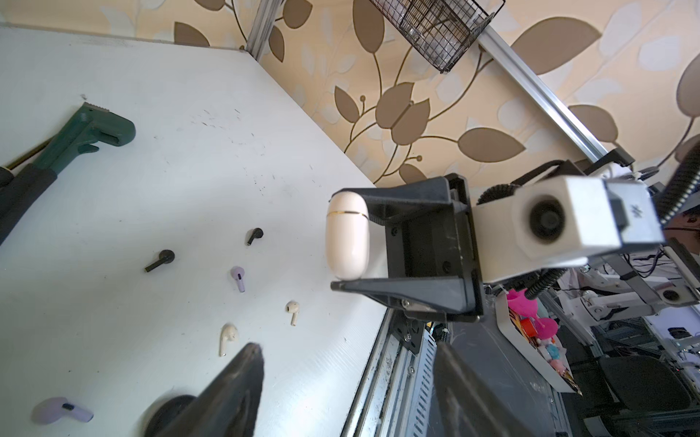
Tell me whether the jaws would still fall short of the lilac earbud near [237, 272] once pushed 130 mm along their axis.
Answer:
Yes
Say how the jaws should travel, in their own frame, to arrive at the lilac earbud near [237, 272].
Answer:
Left 15.2 cm / down 12.6 cm / forward 21.1 cm
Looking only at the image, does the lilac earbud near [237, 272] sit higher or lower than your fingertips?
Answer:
Higher
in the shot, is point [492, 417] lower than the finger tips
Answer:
Yes
